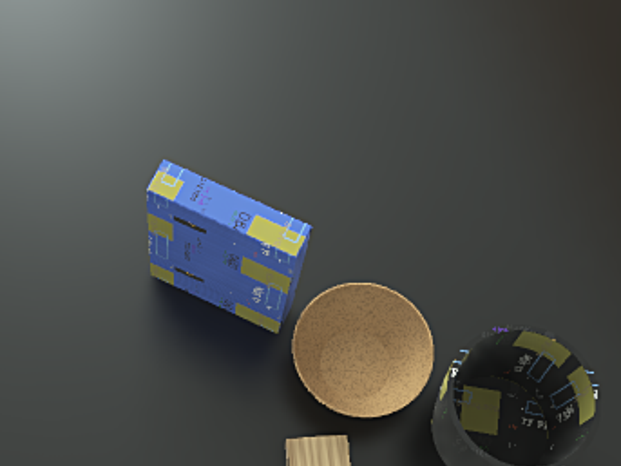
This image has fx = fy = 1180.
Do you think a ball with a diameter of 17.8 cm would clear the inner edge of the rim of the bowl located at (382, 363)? No.
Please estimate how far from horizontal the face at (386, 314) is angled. 56°.
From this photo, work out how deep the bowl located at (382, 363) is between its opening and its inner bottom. 3.7 cm.
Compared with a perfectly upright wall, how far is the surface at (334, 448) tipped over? 90°.
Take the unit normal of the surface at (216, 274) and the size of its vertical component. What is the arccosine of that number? 90°.
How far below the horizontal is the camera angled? 65°.
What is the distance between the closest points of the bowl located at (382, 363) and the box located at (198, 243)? 1.1 cm.
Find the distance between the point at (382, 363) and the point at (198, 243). 17.2 cm.
